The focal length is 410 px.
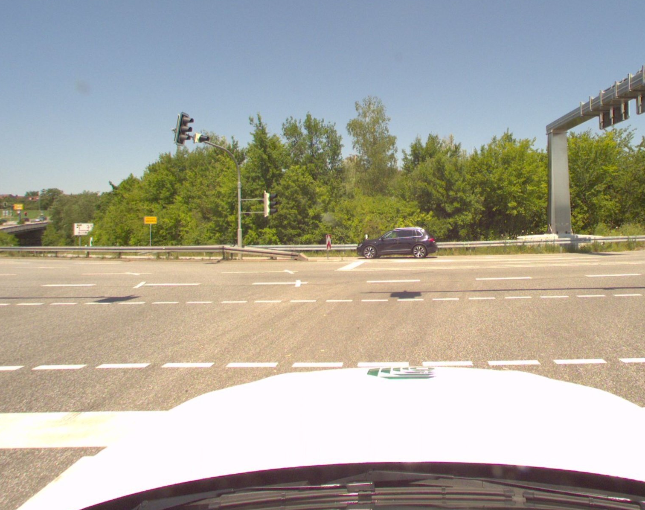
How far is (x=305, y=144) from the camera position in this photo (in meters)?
34.6

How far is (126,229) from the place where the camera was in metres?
44.3

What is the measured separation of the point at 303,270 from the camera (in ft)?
50.0

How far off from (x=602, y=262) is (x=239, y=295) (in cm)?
1277

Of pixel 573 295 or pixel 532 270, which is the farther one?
pixel 532 270

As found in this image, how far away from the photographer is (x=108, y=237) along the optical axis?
45520mm

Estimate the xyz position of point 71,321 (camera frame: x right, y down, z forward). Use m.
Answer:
(-3.94, 1.00, 7.66)

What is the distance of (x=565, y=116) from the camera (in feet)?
70.8

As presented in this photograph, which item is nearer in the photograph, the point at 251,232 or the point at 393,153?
the point at 251,232

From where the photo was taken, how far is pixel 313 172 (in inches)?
1371

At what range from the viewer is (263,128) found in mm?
31513

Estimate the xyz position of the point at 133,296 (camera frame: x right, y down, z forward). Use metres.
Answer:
(-4.09, 0.85, 10.33)

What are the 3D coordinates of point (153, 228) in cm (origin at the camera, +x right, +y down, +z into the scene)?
(-1509, -262, 4155)

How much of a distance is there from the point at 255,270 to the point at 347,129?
88.1ft

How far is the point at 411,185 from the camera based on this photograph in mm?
29991

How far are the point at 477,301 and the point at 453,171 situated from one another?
20531 mm

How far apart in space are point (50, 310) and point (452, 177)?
21932mm

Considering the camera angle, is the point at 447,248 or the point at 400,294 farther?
the point at 447,248

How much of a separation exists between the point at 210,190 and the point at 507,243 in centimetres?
2635

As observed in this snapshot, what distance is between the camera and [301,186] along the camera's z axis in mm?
29301

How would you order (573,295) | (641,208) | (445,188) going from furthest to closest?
(641,208) → (445,188) → (573,295)

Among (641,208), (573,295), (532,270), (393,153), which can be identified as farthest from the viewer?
(393,153)

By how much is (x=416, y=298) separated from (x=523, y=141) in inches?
922
